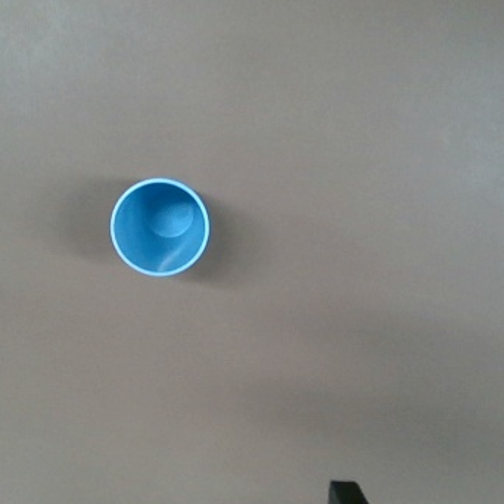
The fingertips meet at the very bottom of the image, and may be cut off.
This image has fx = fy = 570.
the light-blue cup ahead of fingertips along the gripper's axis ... 40.7 cm
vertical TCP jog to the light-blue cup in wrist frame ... 7.0 cm up
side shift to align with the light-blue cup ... 2.9 cm left
